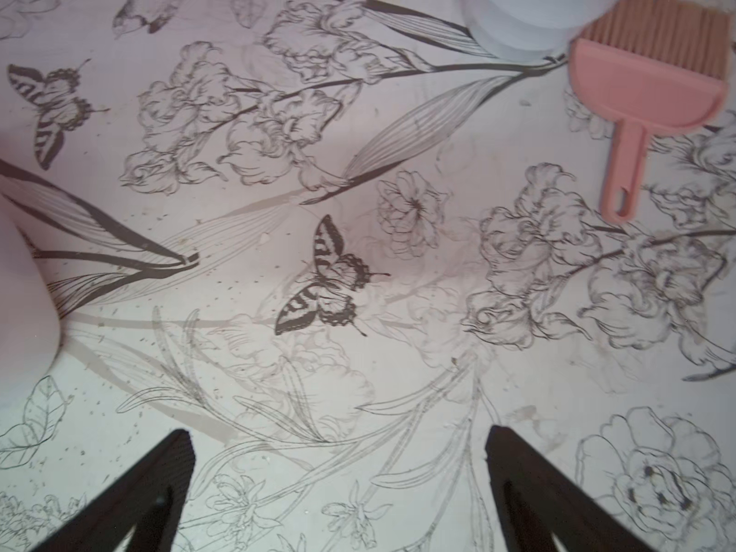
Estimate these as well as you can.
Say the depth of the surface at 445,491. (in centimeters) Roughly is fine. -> about 22cm
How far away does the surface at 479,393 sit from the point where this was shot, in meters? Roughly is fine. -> about 0.23m
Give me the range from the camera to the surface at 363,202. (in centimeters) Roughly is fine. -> about 24cm
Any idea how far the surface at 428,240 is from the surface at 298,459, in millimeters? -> about 174mm
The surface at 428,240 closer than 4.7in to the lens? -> no
